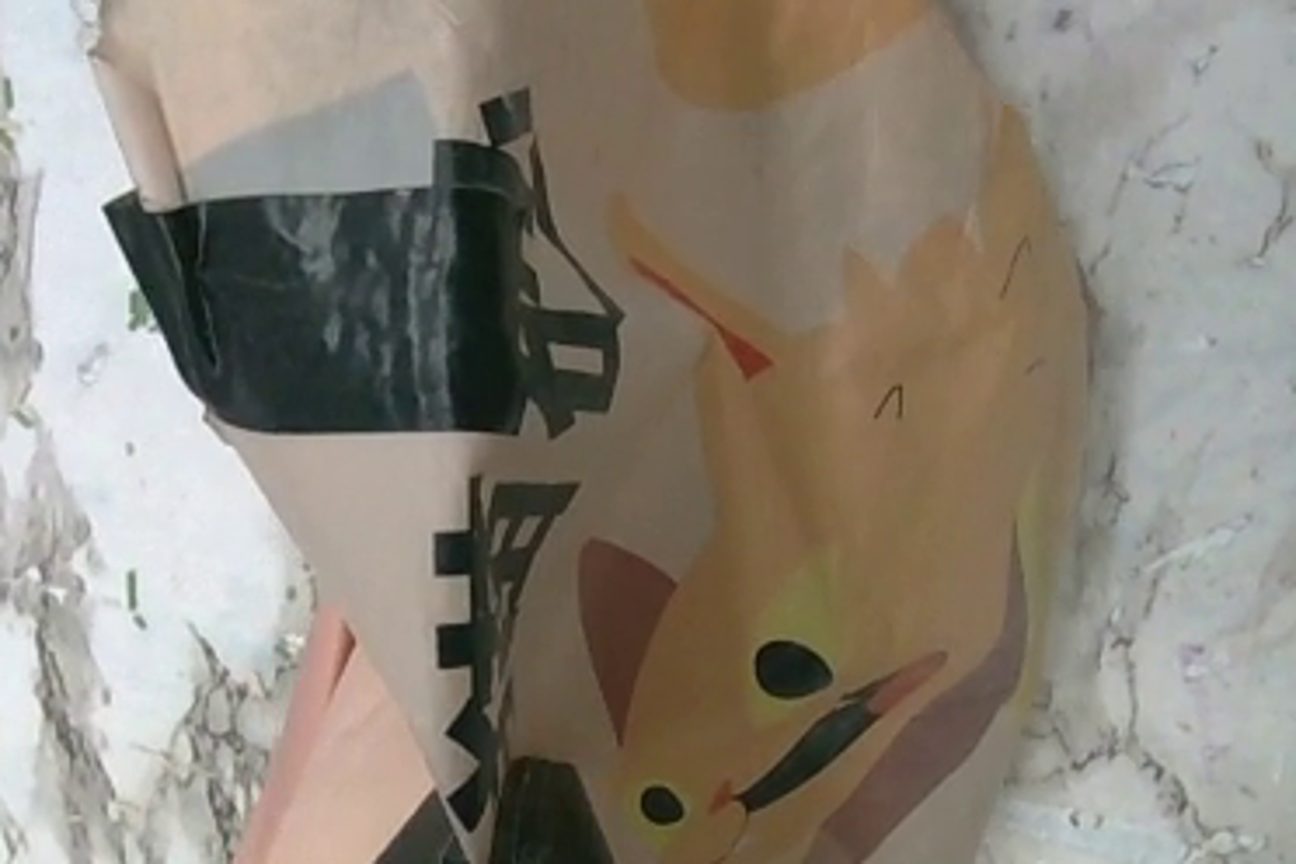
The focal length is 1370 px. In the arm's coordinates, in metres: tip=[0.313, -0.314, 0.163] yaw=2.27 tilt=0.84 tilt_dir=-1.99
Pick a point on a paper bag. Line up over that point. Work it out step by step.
Paper bag: at (583, 221)
Spot straight below the gripper: (835, 625)
Gap right in the image ≈ 0.017 m, after correcting for the viewing angle (in raw pixels, the point is left of the landing spot)
Gap up in the image ≈ 0.056 m
Image right, in the arm's axes = (cos(yaw), sin(yaw)) = (cos(2.27), sin(2.27)) = (-0.644, 0.765)
Image up, in the arm's axes = (-sin(yaw), cos(yaw)) = (-0.765, -0.644)
Move = gap right × image right + gap up × image up = 0.017 × (-0.644, 0.765) + 0.056 × (-0.765, -0.644) = (-0.054, -0.023) m
Goal = tip + move = (0.313, -0.314) + (-0.054, -0.023) = (0.259, -0.337) m
Length of the move = √((-0.054)² + (-0.023)²) = 0.059 m
Lined up before moving (within 0.02 m)? 0.059 ≥ 0.02, so no
